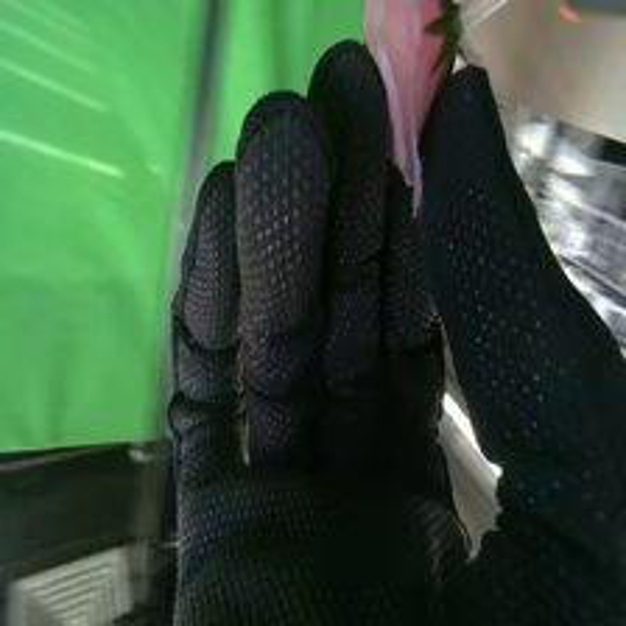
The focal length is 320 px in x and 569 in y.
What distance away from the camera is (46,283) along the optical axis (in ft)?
3.089

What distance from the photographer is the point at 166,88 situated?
37.46 inches

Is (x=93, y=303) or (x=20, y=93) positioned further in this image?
(x=93, y=303)

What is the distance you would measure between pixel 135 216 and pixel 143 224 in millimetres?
30

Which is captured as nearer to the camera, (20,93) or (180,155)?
(20,93)

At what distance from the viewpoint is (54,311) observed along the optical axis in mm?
974

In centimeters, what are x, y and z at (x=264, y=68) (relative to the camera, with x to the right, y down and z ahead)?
(-17.9, -47.0, 108.5)

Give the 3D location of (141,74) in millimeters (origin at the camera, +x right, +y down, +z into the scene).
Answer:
(-508, -387, 910)

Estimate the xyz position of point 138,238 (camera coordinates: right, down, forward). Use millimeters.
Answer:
(-589, -134, 1041)

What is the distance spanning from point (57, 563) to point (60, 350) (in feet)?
4.350

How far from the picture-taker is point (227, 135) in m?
1.079

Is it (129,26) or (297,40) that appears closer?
(129,26)

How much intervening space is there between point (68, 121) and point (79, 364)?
0.461 metres

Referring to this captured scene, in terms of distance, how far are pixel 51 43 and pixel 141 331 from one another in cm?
54.6

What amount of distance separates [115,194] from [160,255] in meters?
0.176

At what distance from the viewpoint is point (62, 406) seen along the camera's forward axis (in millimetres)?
1072

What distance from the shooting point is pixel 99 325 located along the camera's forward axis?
1.055 m

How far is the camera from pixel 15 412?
3.280ft

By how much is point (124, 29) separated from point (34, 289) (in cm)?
51.0

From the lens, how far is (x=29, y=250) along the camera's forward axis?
896mm

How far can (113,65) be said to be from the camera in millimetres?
869
